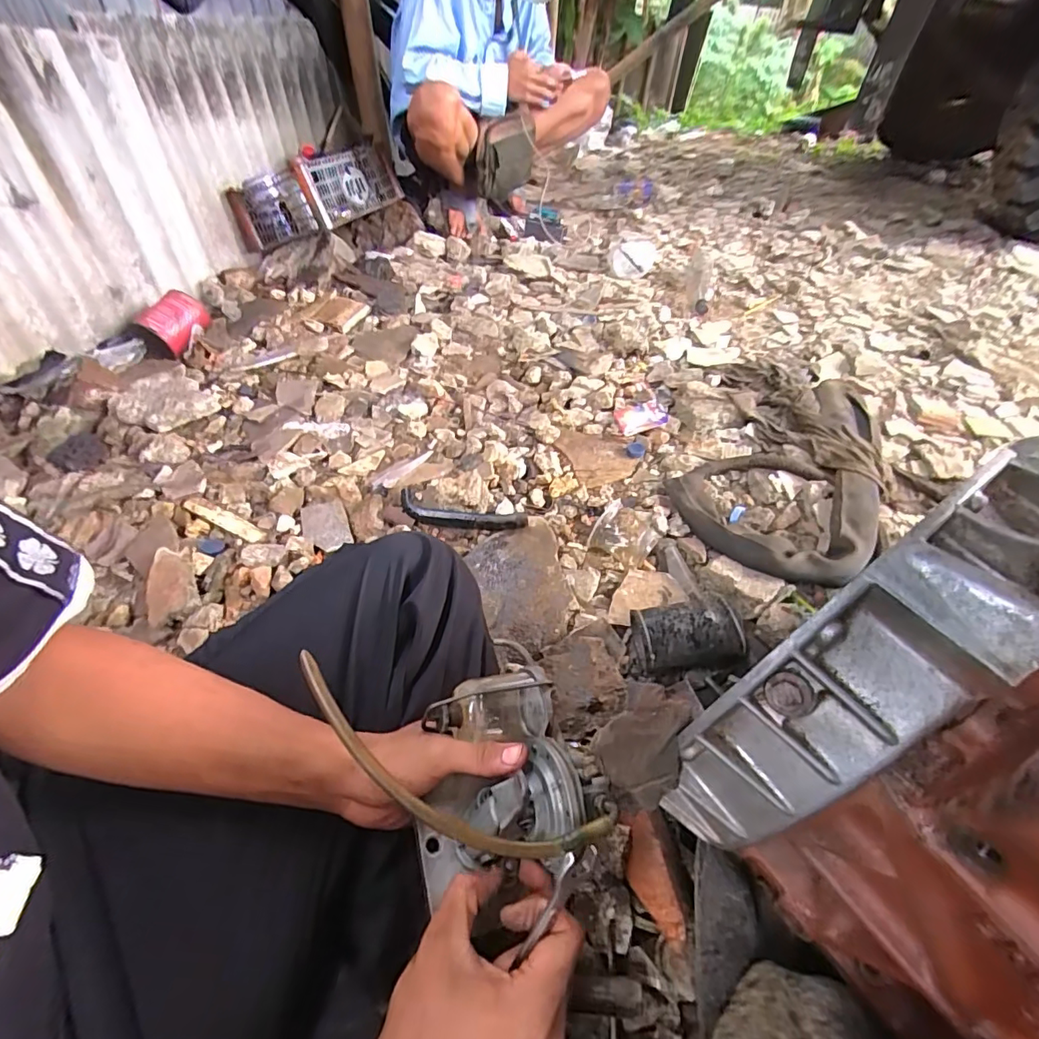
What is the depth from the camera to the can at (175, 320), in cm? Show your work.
Edges: (147, 349), (202, 302)
Actual span across the line of sight ≈ 15.1 cm
Span in pixels = sqrt((202 - 147)^2 + (349 - 302)^2) = 72 px
Focal length ≈ 510 px
Distance from the camera = focal length * actual span / span in pixels = 510 * 15.1 / 72 = 107.0 cm
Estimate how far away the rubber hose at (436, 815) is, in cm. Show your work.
Edges: (302, 651), (611, 831)
Actual span across the line of sight ≈ 20.0 cm
Span in pixels = sqrt((611 - 302)^2 + (831 - 651)^2) = 358 px
Distance from the camera = focal length * actual span / span in pixels = 510 * 20.0 / 358 = 28.5 cm
